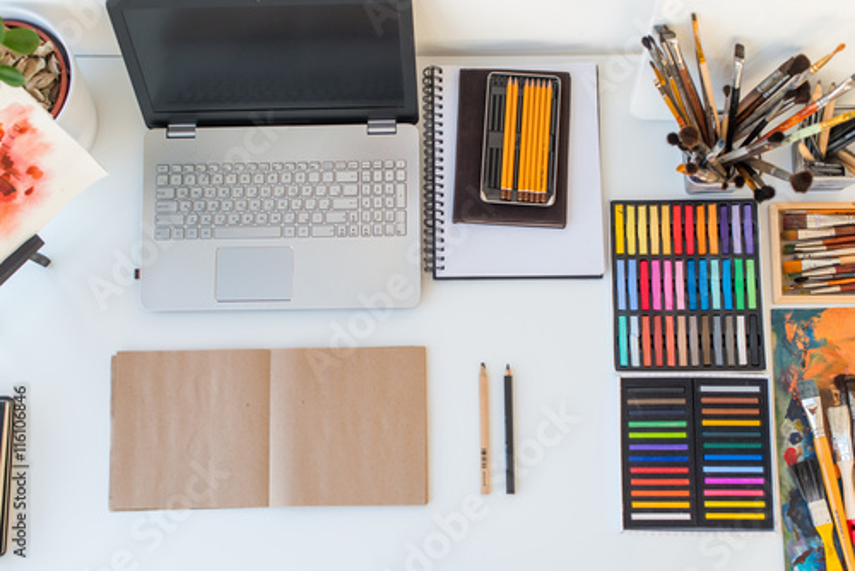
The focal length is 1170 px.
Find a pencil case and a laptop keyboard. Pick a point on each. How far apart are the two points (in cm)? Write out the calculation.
Pencil case: pixel (520, 139), depth ≈ 158.5 cm
Laptop keyboard: pixel (281, 200), depth ≈ 159.1 cm
Gap across the image ≈ 33.6 cm
Depth gap = 159.1 − 158.5 = 0.6 cm
Straight-line distance = √(gap across the image² + depth gap²) = √(33.6² + 0.6²) = 33.6 cm
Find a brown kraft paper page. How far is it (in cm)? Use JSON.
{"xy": [190, 429], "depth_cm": 156.9}
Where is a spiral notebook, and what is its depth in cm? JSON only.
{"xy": [513, 240], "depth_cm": 159.3}
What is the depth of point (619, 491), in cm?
155.3
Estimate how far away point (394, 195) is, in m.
1.59
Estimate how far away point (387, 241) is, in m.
1.58
